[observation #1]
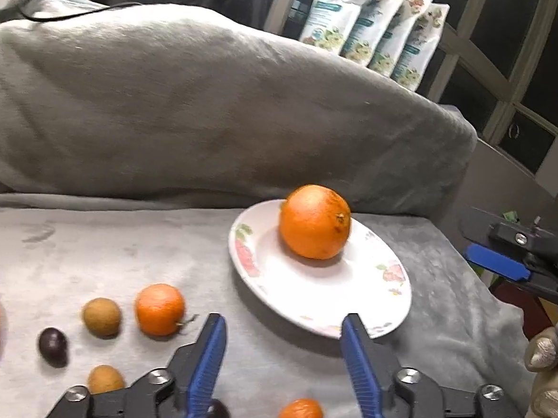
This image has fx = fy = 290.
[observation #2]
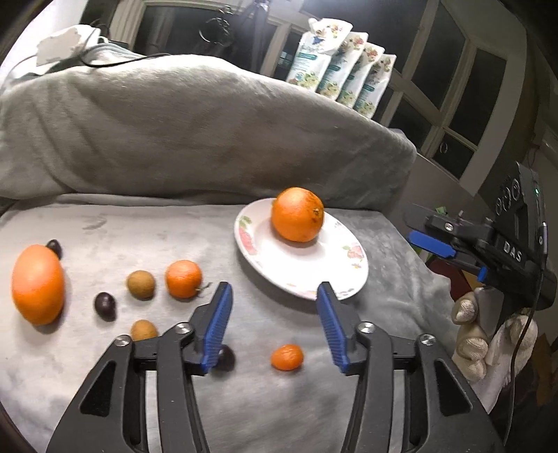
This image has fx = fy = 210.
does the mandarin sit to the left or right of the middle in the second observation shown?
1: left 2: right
1: left
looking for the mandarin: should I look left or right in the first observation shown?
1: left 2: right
1: left
